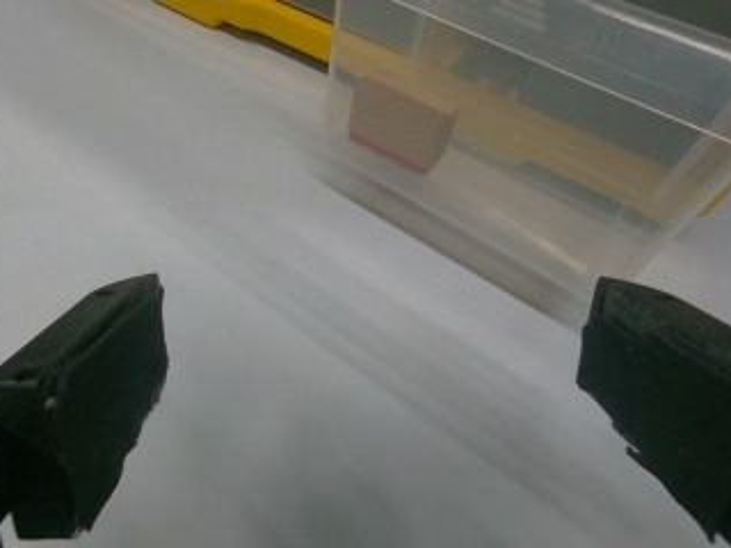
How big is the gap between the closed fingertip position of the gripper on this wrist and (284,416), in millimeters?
52

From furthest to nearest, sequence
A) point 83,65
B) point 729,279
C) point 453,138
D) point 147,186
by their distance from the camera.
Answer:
point 83,65 → point 729,279 → point 147,186 → point 453,138

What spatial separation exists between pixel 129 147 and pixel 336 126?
96 mm

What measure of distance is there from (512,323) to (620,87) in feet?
0.291

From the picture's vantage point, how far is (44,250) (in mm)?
164

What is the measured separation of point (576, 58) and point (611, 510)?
0.120 metres

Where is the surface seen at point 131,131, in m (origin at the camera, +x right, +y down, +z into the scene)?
(-0.105, -0.064, 0.213)

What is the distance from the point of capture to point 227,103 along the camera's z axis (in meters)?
0.239

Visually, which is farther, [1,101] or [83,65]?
[83,65]

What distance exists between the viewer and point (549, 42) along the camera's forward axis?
0.381 ft

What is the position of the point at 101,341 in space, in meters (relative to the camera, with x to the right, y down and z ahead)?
(-0.039, 0.010, 0.070)

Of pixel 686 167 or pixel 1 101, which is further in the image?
pixel 1 101

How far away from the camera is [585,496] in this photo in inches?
5.71

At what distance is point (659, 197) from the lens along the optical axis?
0.440 ft

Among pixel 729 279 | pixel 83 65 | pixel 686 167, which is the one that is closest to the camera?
pixel 686 167

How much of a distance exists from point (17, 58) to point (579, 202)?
0.268 metres

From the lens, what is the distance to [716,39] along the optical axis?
10.6cm

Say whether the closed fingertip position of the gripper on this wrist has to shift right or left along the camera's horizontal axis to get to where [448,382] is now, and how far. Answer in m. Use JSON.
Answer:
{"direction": "right", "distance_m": 0.027}

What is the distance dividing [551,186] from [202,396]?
119 millimetres

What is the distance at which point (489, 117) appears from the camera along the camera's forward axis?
5.74 inches

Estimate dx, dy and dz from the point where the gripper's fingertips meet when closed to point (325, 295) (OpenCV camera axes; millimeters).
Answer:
(-13, 1, 62)

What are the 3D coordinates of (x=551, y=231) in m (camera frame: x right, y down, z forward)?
(0.056, -0.013, 0.157)

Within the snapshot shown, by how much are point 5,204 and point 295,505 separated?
0.500 feet

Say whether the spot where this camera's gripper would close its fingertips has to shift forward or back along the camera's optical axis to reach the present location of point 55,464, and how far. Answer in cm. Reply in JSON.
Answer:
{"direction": "back", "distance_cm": 5.1}

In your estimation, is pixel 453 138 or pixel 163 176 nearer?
pixel 453 138

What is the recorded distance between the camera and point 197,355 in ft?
0.492

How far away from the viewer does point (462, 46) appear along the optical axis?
0.449 ft
